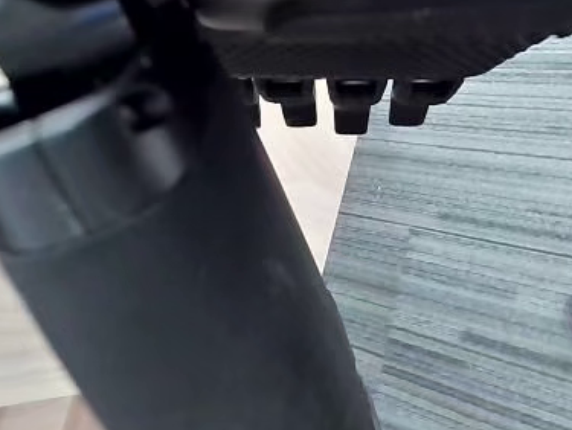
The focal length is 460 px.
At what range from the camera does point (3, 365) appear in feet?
1.015

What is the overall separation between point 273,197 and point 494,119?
626 mm

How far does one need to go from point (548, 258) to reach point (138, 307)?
0.602 metres

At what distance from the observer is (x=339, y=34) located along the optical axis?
2.33 inches

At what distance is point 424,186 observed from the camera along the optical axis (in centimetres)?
64.1

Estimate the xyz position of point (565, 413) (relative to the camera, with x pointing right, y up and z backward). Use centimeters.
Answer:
(31.9, -22.7, -52.0)

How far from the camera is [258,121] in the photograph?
0.151 m

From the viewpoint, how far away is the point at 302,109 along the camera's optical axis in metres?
0.144

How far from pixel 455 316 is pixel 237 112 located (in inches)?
23.60

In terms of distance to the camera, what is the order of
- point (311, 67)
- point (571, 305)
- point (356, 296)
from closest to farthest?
1. point (311, 67)
2. point (571, 305)
3. point (356, 296)

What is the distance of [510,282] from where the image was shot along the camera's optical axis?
0.568 m

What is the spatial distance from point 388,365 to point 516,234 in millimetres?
244

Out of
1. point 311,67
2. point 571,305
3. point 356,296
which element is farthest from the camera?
point 356,296

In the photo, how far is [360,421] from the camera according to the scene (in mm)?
76

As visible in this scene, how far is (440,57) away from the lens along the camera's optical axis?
6.8 centimetres

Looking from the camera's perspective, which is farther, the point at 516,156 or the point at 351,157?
the point at 351,157

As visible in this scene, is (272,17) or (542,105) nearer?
(272,17)

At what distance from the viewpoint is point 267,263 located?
2.47 inches

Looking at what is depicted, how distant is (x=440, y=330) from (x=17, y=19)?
0.624 m

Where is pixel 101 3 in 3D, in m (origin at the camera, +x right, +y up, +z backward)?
(-0.019, 0.022, -0.049)

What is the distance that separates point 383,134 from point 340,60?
0.640 metres

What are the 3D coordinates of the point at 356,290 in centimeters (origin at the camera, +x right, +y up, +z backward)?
(10.2, -10.9, -67.1)

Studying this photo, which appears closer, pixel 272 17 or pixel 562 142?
pixel 272 17
